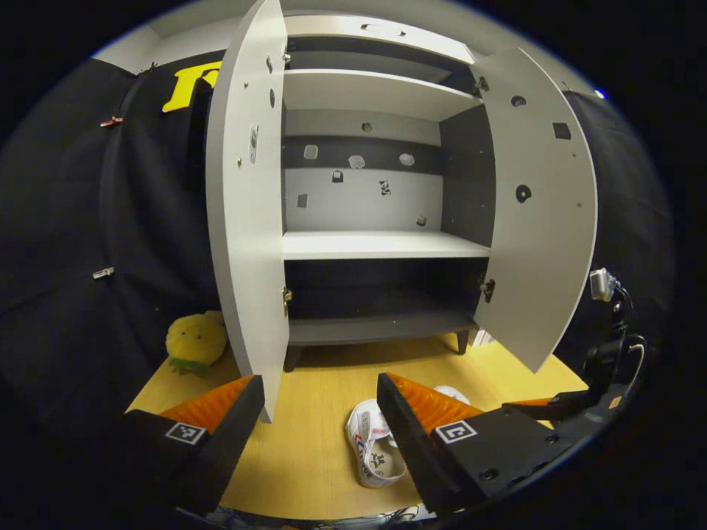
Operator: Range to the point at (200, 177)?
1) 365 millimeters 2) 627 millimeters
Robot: 2
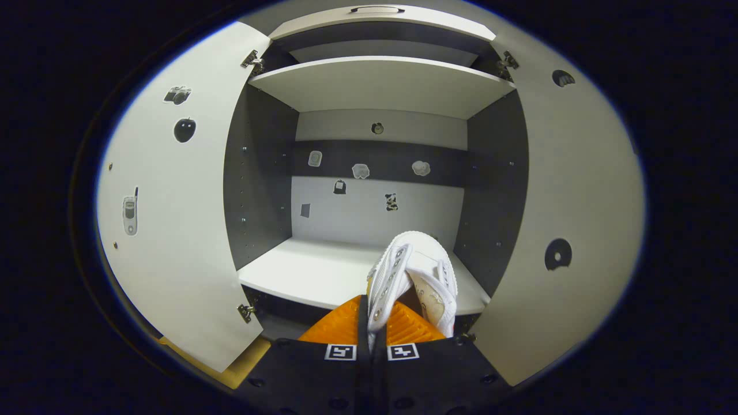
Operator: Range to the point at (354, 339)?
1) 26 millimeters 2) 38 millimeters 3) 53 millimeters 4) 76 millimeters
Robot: 4
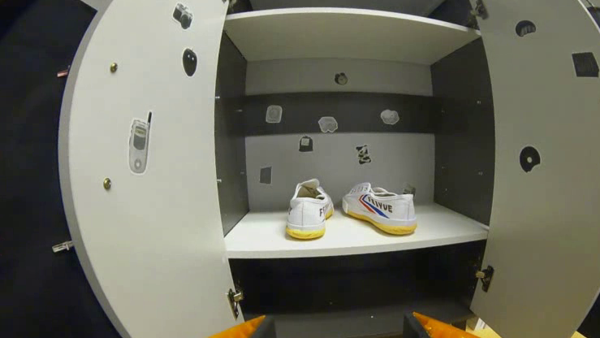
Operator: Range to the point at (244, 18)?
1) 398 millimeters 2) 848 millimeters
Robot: 1
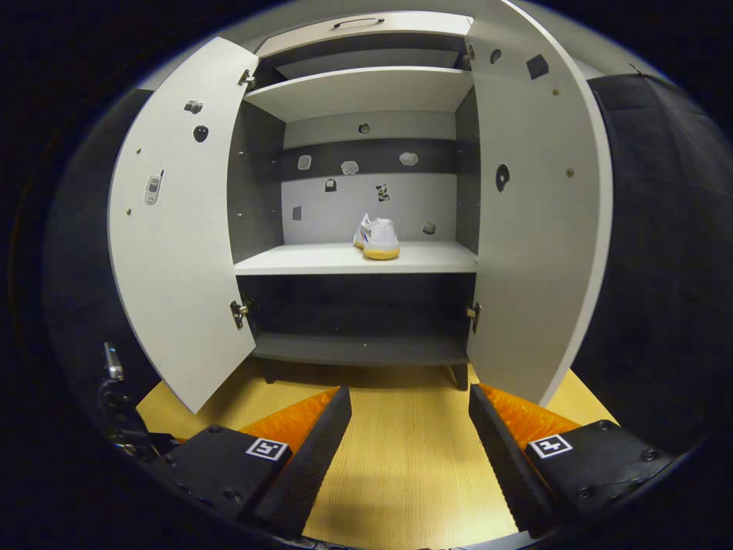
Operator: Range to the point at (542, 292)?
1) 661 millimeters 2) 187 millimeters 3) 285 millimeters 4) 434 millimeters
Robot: 2
